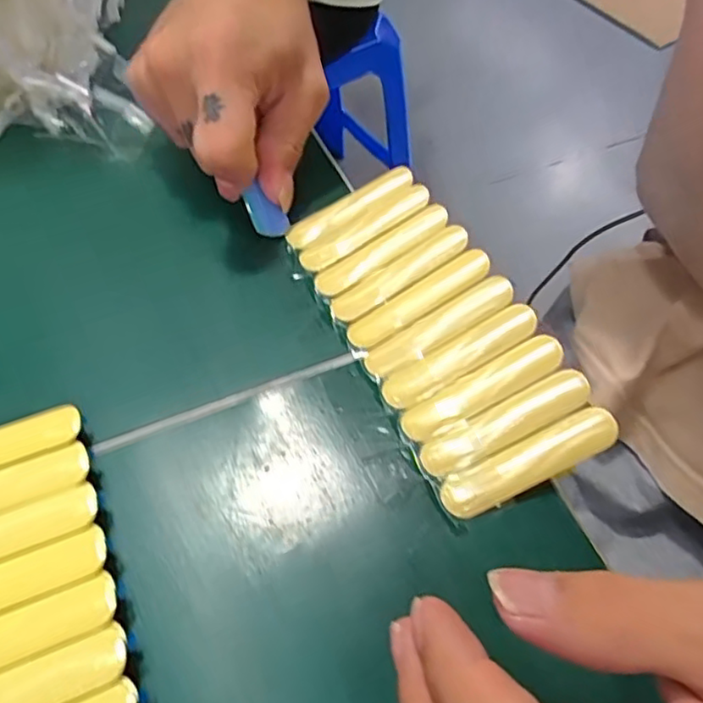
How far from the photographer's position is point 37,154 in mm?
322

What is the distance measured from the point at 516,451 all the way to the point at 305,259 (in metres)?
0.122

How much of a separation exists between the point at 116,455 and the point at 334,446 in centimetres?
7.6

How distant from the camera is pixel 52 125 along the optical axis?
0.320 meters

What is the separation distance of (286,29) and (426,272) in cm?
11.7

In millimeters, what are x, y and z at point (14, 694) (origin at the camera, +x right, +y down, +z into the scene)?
(-91, 92, 169)

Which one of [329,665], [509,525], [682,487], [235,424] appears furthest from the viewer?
[682,487]

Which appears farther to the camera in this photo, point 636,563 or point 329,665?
point 636,563

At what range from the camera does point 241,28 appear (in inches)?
9.50

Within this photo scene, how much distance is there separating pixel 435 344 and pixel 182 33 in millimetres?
156

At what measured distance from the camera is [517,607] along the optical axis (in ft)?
0.436

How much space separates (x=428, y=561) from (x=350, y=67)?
3.016ft

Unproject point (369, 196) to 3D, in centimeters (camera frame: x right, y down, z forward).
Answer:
(0.8, -6.9, 28.3)

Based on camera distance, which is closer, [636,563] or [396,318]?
[396,318]

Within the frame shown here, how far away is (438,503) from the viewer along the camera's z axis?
21.0 cm

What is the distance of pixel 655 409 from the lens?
1.296ft

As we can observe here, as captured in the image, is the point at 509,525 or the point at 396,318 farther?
the point at 396,318

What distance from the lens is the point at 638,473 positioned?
40.2 centimetres

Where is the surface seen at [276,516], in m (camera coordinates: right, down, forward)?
(-0.025, 0.055, 0.211)

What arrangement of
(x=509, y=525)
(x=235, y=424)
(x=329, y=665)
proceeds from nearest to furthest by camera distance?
(x=329, y=665)
(x=509, y=525)
(x=235, y=424)

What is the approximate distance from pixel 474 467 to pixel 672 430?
0.743 feet

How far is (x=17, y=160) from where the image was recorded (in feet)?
1.064

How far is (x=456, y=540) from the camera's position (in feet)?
0.670
